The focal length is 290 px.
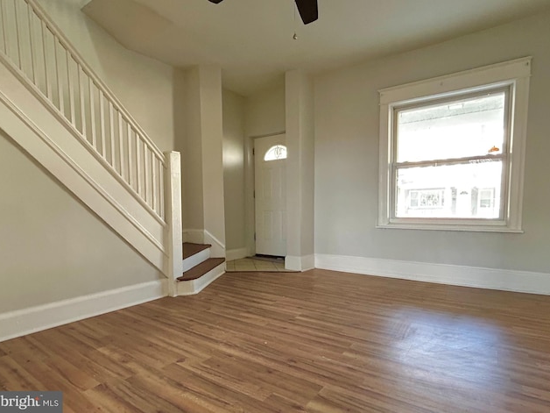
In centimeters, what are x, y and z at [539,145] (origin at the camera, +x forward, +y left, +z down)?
(305, -281, -65)

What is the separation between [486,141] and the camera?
11.0 feet

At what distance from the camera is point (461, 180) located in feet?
11.5

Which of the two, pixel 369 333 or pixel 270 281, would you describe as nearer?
pixel 369 333

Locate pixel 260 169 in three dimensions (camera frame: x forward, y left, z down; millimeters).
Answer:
(5204, 262, -667)

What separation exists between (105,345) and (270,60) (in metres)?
3.73

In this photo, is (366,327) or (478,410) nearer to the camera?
(478,410)

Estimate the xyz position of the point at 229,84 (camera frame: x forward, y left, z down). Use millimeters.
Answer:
(4740, 745, -2011)

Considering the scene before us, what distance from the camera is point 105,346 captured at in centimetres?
205

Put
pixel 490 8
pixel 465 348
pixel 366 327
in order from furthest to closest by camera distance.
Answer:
pixel 490 8, pixel 366 327, pixel 465 348

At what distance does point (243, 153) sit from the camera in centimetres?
527

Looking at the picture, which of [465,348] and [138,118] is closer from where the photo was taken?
[465,348]

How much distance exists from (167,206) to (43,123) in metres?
1.27

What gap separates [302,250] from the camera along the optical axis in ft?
14.1

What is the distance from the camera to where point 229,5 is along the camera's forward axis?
2812 mm

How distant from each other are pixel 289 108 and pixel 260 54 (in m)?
0.84

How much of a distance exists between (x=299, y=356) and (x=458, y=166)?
9.92 ft

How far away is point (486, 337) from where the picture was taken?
7.01 feet

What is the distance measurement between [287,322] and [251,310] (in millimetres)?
430

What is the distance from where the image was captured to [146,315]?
8.66 feet

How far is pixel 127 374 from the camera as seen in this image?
1.71 metres

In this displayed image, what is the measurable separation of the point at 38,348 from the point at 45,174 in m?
1.32

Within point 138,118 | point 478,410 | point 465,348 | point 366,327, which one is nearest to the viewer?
point 478,410
